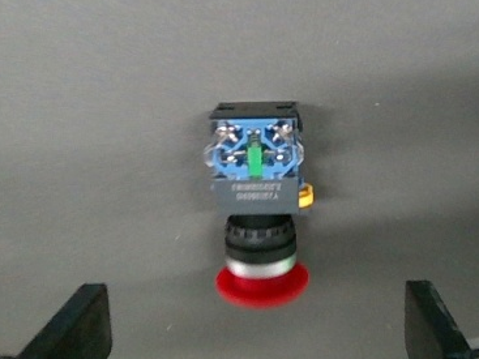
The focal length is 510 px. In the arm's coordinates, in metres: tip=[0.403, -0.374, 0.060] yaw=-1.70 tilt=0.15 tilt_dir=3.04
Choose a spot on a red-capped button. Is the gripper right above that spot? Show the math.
Red-capped button: at (257, 197)
Spot straight below the gripper: (264, 260)
Error right in the picture ≈ -0.002 m
Error up in the picture ≈ 0.025 m
Picture right, in the arm's axes = (cos(yaw), sin(yaw)) = (cos(-1.70), sin(-1.70)) = (-0.129, -0.992)
Picture up, in the arm's axes = (-sin(yaw), cos(yaw)) = (0.992, -0.129)
Move = error right × picture right + error up × picture up = -0.002 × (-0.129, -0.992) + 0.025 × (0.992, -0.129) = (0.025, -0.001) m
Goal = tip + move = (0.403, -0.374) + (0.025, -0.001) = (0.428, -0.375) m
Distance to move = √(0.025² + (-0.001)²) = 0.025 m
Lined up (within 0.02 m)? 0.025 ≥ 0.02, so no
